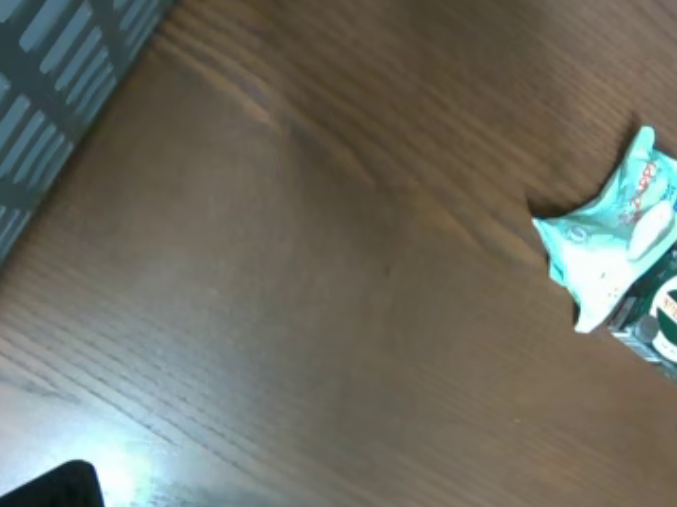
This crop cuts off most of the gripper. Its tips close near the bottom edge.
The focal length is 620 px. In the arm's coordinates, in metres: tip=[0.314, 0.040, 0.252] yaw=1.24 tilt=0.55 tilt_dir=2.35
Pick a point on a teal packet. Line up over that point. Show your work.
Teal packet: pixel (609, 239)
Going straight down, the gripper lands at: (269, 354)
Error right in the picture: about 0.194 m
Error up in the picture: about 0.069 m
Picture right, in the arm's axes = (cos(yaw), sin(yaw)) = (cos(1.24), sin(1.24)) = (0.325, 0.946)
Picture up, in the arm's axes = (-sin(yaw), cos(yaw)) = (-0.946, 0.325)
Move = error right * picture right + error up * picture up = 0.194 * (0.325, 0.946) + 0.069 * (-0.946, 0.325) = (-0.002, 0.206) m
Goal = tip + move = (0.314, 0.040) + (-0.002, 0.206) = (0.312, 0.246) m
Distance to move = sqrt((-0.002)^2 + 0.206^2) = 0.206 m
Already lined up (within 0.02 m)? 0.206 >= 0.02, so no
